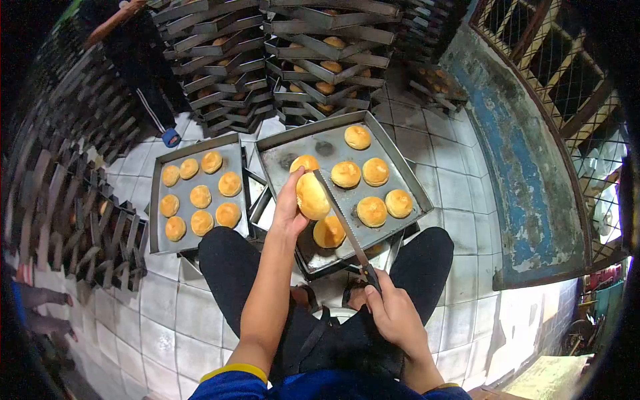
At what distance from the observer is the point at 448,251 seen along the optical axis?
46.3cm

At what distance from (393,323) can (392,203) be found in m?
0.41

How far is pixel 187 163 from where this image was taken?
0.73 meters

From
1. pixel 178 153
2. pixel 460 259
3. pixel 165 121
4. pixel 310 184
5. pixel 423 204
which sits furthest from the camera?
pixel 165 121

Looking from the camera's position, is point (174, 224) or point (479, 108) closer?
point (174, 224)

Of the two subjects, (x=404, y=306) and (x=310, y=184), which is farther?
(x=310, y=184)

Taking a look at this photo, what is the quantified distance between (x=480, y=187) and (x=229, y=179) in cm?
161.9

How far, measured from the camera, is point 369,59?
0.68 meters

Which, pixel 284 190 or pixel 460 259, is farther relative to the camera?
pixel 460 259

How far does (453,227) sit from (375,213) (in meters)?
0.85

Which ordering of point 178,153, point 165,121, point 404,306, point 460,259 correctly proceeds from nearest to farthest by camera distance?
point 404,306, point 178,153, point 460,259, point 165,121

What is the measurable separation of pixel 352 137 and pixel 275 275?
515 mm

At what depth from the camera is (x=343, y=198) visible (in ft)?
2.12

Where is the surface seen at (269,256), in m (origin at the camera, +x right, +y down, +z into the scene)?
(-0.097, 0.102, 0.383)

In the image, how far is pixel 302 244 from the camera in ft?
1.93

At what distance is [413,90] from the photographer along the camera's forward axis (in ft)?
4.71

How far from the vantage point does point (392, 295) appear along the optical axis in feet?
0.95

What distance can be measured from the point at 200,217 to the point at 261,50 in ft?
2.73

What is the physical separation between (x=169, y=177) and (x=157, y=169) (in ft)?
0.29

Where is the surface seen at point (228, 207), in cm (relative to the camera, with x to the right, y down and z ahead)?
(-32.7, 1.8, 69.5)

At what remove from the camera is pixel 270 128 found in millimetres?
1201

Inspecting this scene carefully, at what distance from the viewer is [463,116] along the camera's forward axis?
4.517 feet

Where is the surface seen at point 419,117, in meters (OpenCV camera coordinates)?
(0.786, -0.672, 1.406)
